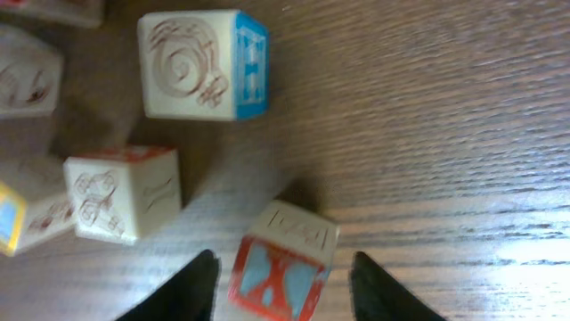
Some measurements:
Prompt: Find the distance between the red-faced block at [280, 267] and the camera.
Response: 9.8 centimetres

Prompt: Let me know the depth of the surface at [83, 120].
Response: 15.1 centimetres

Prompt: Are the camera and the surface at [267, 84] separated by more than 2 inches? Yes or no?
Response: yes

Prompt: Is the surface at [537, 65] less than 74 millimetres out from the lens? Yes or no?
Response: no

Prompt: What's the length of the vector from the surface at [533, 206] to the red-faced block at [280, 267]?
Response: 9.4 centimetres

